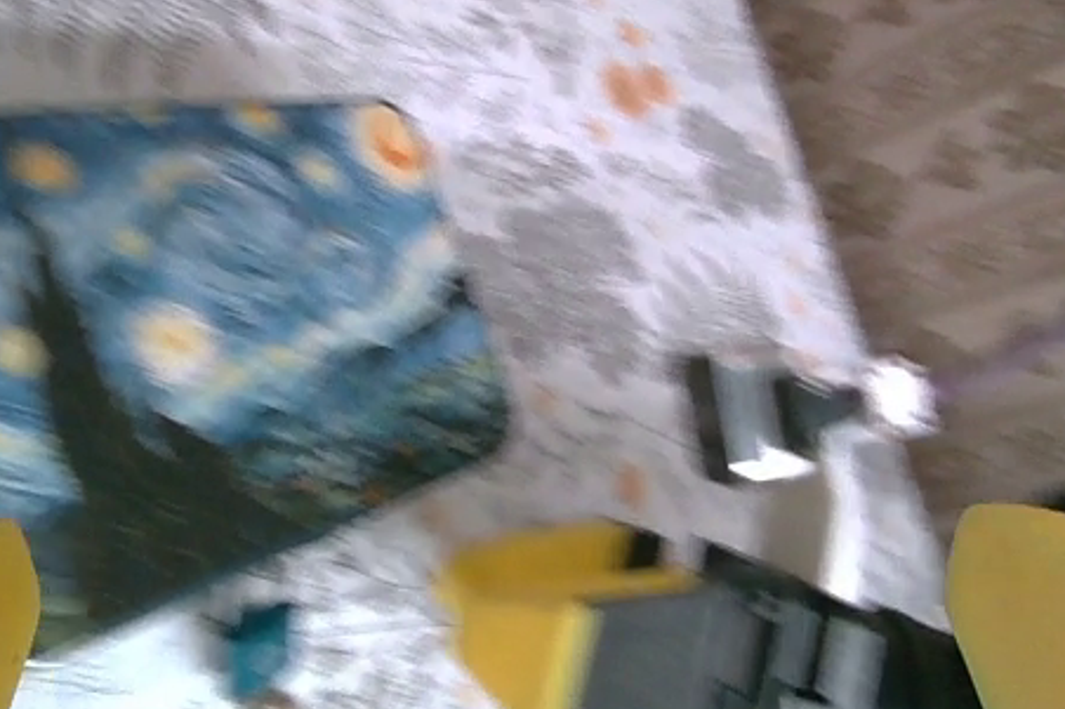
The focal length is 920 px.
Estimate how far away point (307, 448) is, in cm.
25.2
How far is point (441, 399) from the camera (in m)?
0.290
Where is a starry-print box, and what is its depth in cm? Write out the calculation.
Pixel: (168, 335)
Opposite edges: (84, 115), (235, 571)
Apparent size = sqrt((235 - 84)^2 + (571 - 115)^2) = 480 px
True size: about 12.4 cm
Depth = focal length * true size / apparent size = 920 * 12.4 / 480 = 23.8 cm
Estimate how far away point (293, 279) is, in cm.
26.8
